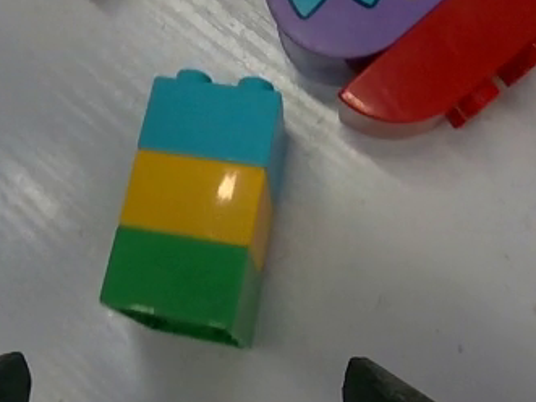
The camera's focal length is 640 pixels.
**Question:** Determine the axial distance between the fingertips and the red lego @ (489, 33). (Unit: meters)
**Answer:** About 0.046 meters, forward only.

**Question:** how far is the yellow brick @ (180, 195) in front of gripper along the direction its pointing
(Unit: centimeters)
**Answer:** Roughly 2.7 centimeters.

